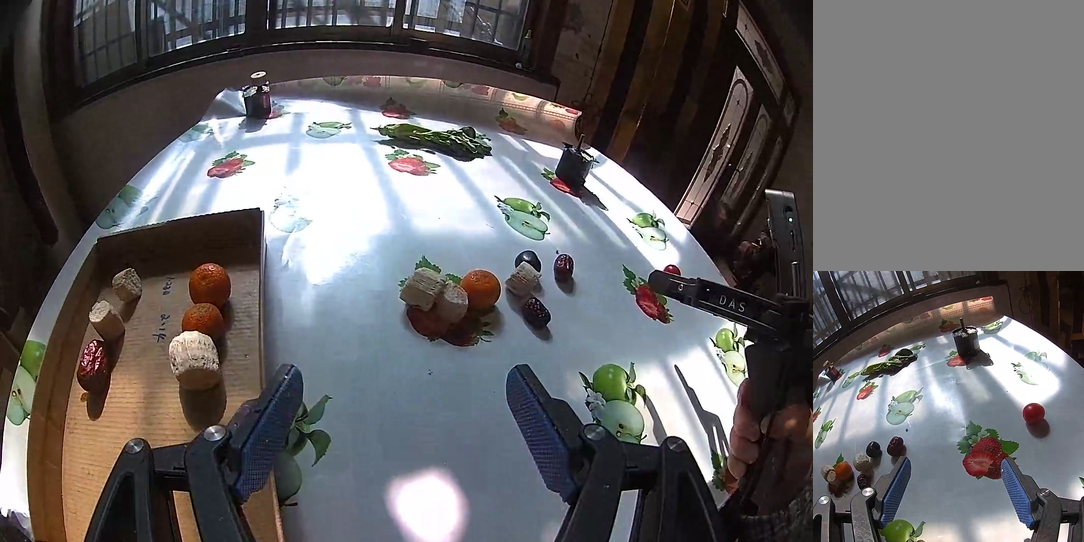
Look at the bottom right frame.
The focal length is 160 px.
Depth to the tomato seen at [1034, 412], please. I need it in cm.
~19.1 cm
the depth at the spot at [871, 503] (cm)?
~6.5 cm
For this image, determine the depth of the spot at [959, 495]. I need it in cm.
~16.8 cm
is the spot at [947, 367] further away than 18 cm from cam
yes
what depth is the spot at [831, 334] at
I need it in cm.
~115.8 cm
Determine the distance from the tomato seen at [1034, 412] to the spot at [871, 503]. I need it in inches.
~7.9 in
